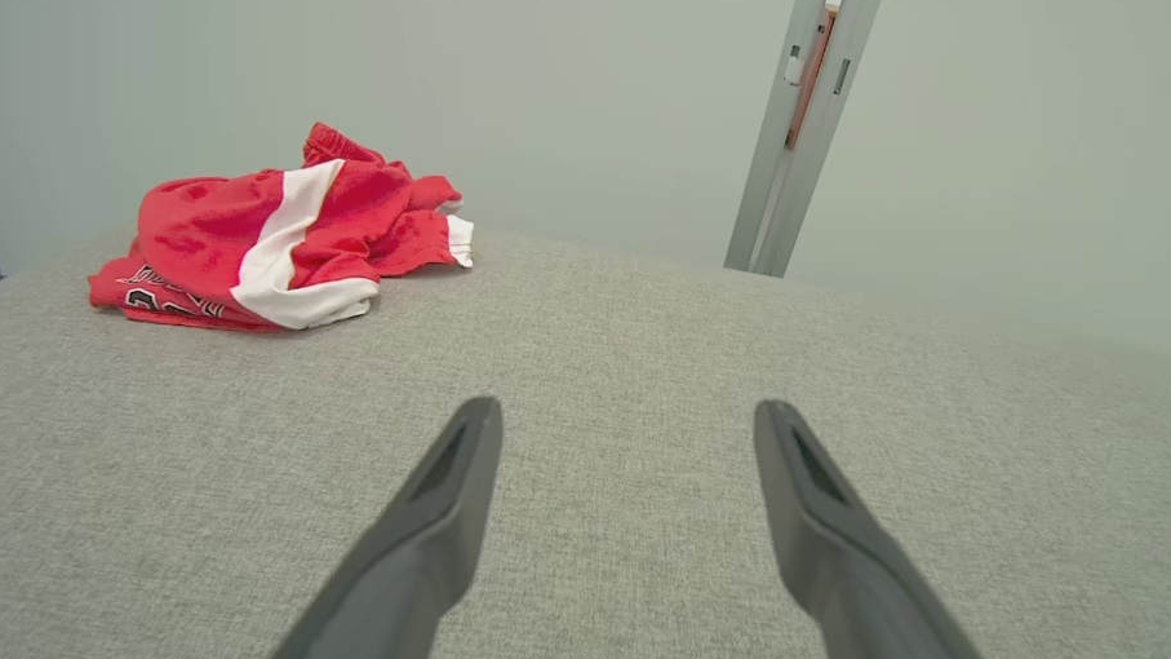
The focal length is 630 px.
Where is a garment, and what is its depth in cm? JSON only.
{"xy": [266, 248], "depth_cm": 33.0}
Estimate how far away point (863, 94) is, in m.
0.677
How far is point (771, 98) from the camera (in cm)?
69.2
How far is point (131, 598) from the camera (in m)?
0.188
